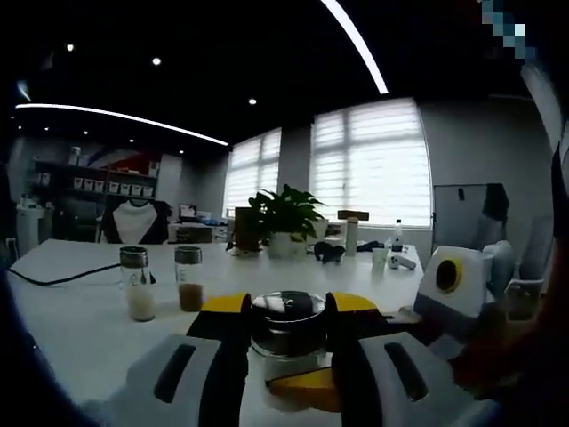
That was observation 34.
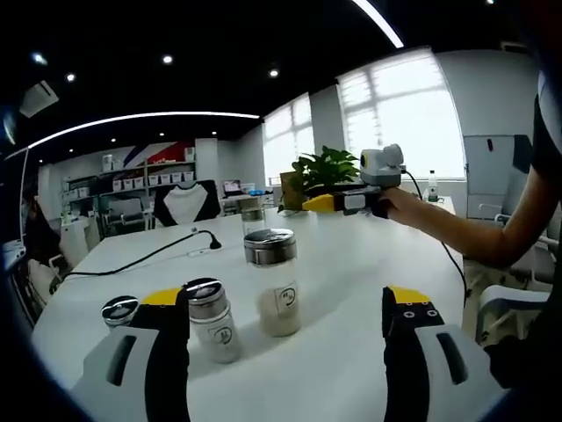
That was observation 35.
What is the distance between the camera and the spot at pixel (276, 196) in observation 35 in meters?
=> 2.21
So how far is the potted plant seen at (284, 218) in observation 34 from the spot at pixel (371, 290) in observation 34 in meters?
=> 0.55
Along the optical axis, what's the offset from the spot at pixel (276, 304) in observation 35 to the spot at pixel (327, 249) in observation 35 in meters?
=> 0.29
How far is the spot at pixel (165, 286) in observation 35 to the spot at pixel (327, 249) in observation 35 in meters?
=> 0.39
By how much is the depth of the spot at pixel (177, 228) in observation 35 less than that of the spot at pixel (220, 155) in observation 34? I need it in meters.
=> 3.61
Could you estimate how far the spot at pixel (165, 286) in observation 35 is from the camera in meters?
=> 0.29
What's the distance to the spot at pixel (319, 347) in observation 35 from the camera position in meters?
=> 0.16
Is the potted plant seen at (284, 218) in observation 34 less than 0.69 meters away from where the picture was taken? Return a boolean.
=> false
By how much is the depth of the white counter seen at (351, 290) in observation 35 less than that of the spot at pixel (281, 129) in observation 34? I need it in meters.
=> 2.95
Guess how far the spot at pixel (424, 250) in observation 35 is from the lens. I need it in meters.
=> 0.35
